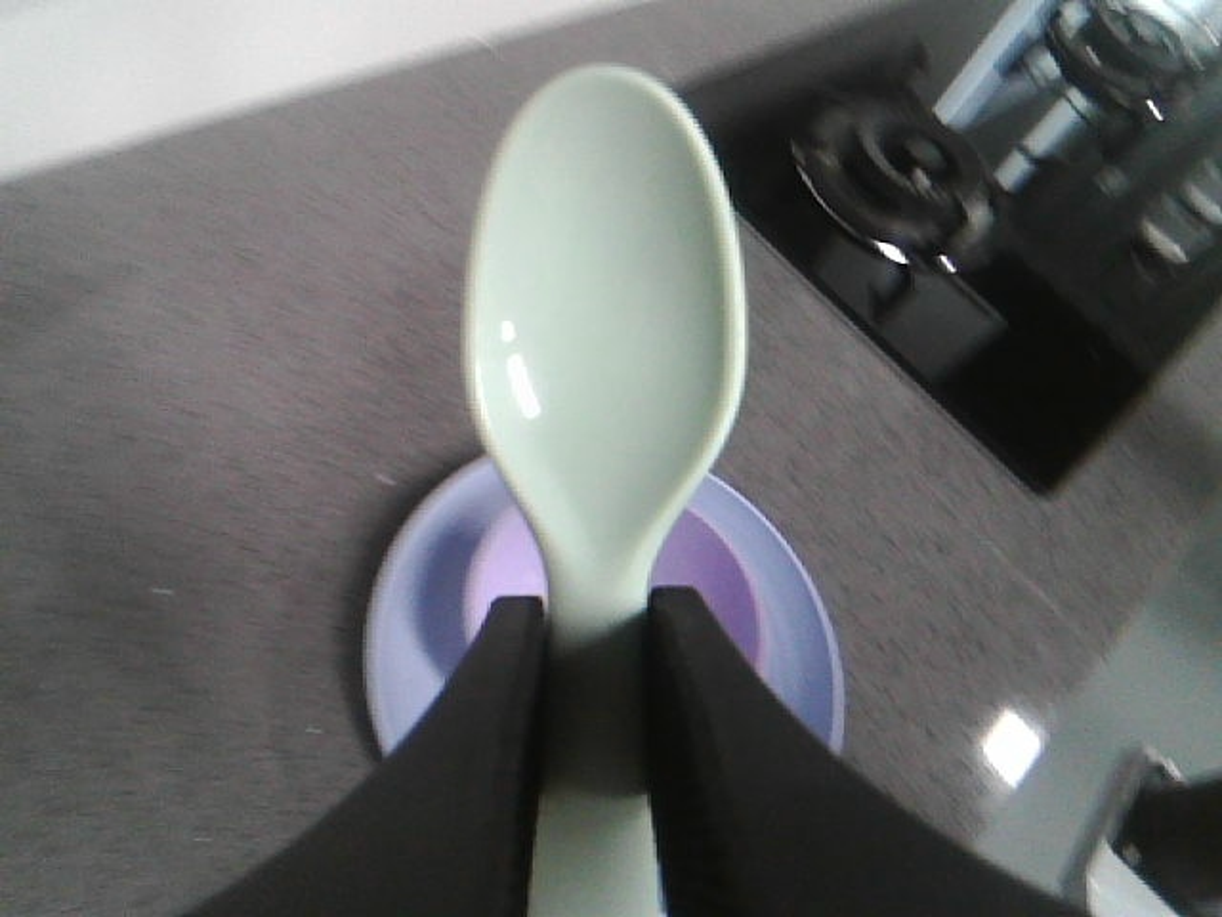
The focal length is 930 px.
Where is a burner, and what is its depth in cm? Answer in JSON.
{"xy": [884, 167], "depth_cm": 66.5}
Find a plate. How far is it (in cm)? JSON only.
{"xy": [417, 629], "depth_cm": 40.1}
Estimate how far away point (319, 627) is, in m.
0.415
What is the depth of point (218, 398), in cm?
46.3
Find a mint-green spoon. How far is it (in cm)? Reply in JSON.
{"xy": [604, 333], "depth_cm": 13.1}
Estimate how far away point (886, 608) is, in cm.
51.0
